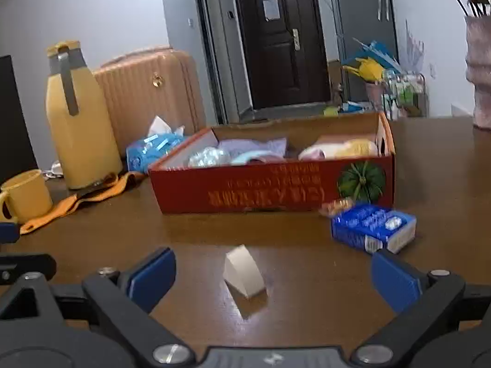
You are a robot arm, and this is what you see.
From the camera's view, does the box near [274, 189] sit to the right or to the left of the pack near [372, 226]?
Left

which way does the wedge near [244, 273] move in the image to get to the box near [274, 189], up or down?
Up

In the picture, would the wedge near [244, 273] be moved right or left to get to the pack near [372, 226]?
Right

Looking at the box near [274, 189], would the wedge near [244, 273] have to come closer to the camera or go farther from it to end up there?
Farther

